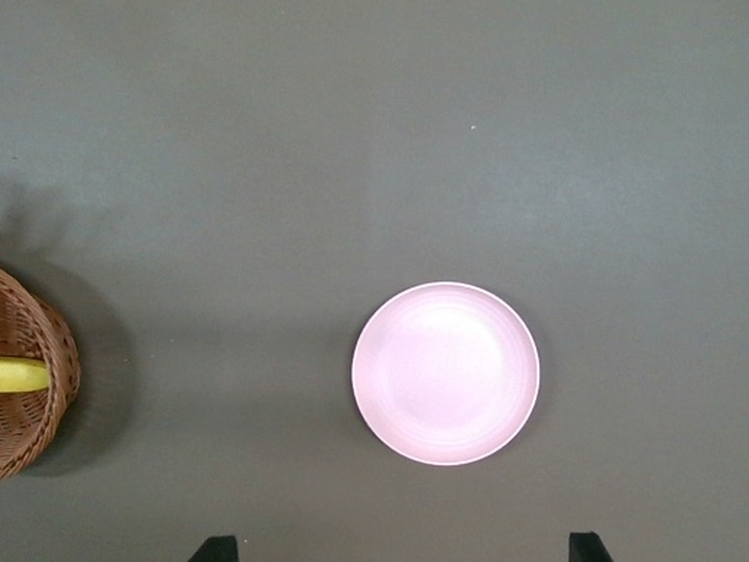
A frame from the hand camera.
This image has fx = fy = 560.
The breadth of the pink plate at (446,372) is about 19.4 cm.
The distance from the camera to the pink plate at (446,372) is 60.0 cm.
